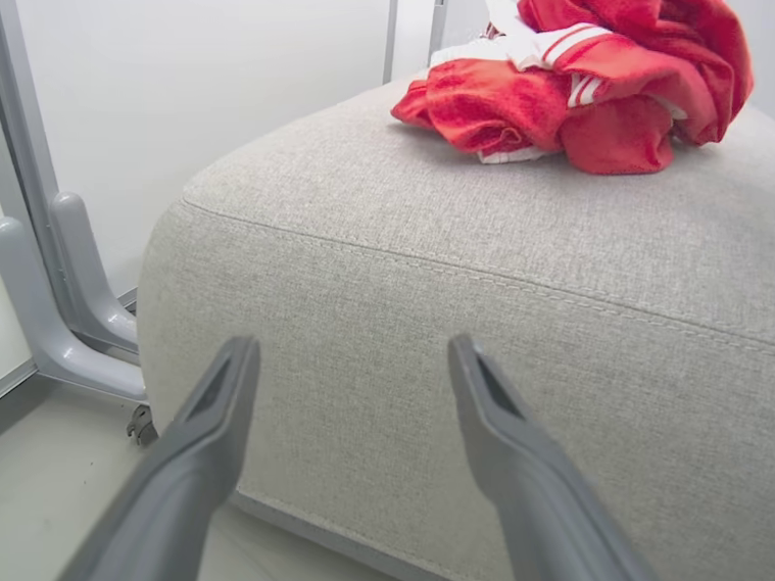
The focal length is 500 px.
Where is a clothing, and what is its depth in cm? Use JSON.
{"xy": [593, 76], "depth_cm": 27.5}
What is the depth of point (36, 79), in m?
0.491
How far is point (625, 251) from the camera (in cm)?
25.7
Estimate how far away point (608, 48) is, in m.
0.282
